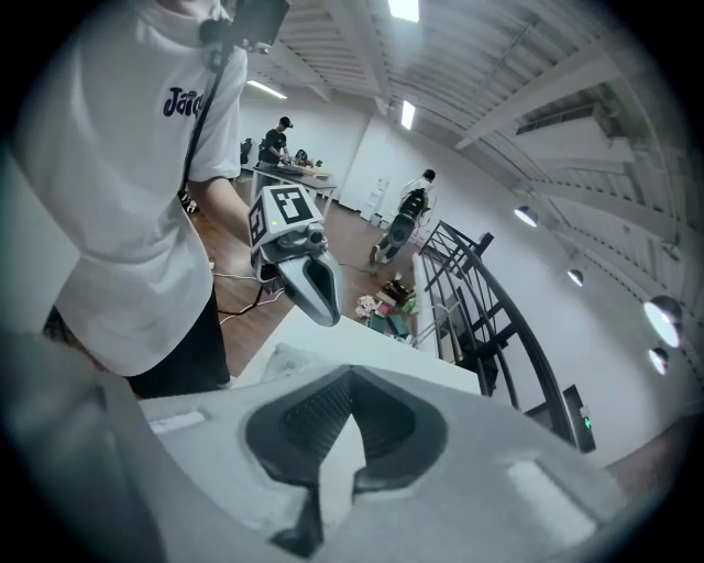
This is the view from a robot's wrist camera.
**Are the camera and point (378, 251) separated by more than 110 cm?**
Yes.

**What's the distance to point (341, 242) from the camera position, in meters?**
2.663 m.

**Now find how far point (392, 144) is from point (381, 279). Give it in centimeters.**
331.1 cm.

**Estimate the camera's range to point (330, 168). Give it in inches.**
147.5 in.

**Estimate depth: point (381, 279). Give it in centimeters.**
227.7 cm.

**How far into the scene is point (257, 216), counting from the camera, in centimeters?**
18.6 cm.

